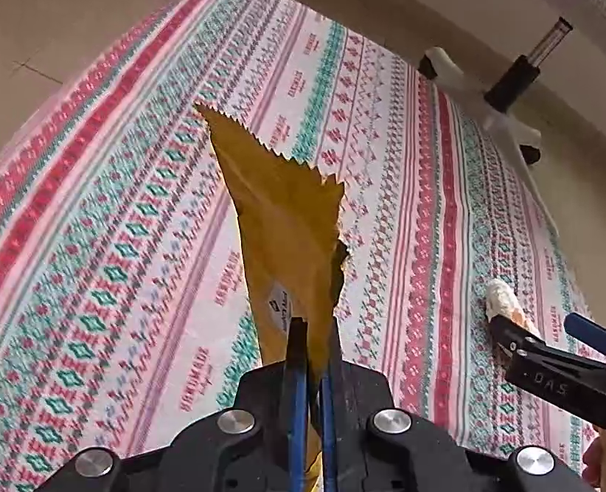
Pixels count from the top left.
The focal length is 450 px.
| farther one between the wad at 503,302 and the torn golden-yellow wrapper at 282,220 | the wad |
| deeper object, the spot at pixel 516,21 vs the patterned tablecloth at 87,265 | the spot at pixel 516,21 |
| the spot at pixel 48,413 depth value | 8.3 inches |
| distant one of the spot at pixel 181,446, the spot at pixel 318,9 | the spot at pixel 318,9 |
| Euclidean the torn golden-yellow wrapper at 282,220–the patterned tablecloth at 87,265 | 8.2 inches |
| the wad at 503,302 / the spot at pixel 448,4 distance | 41.4 inches |
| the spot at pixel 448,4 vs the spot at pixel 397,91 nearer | the spot at pixel 397,91 |
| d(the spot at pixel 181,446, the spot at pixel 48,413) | 7.6 inches |
